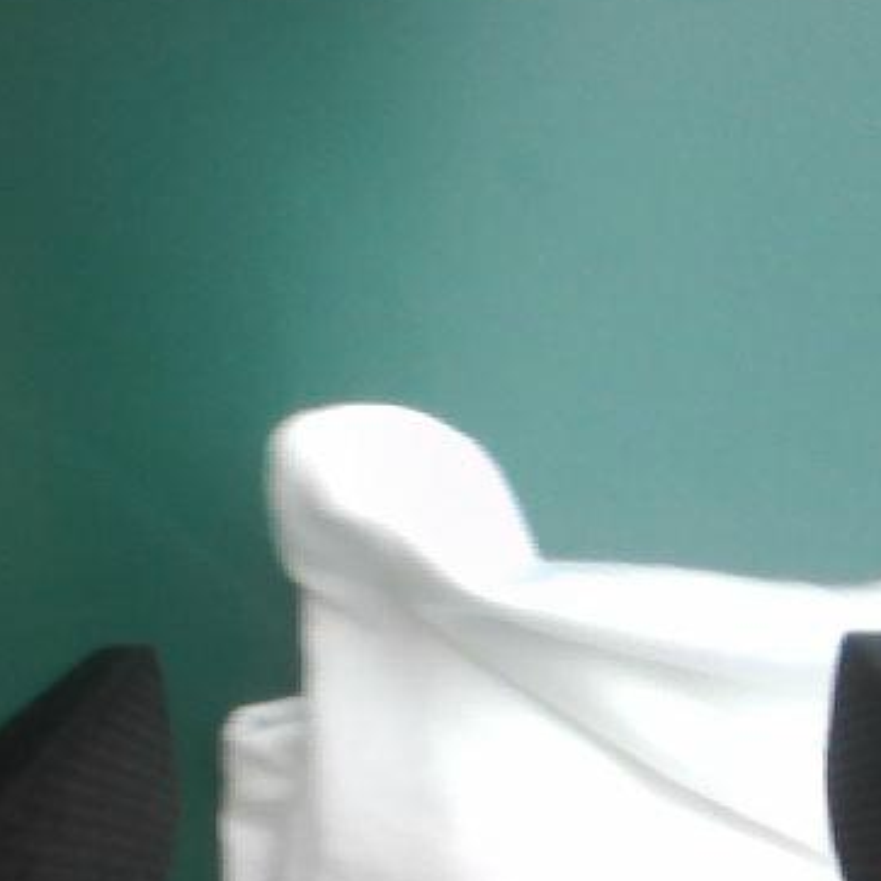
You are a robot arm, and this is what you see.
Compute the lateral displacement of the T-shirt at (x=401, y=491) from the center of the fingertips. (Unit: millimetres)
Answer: left 19 mm
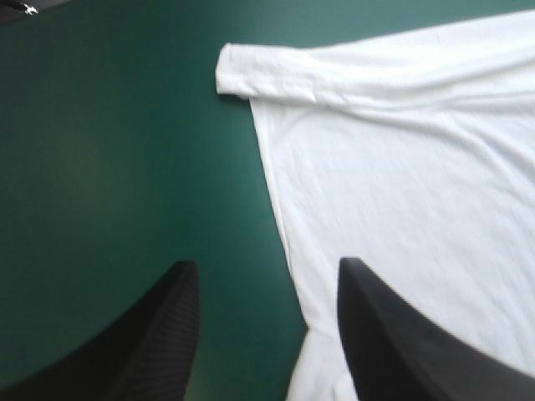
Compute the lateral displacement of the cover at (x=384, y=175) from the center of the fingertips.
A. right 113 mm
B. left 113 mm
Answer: A. right 113 mm
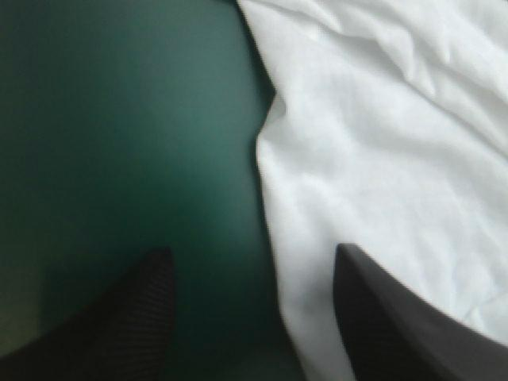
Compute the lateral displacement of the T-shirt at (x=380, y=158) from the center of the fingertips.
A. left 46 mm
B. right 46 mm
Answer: B. right 46 mm
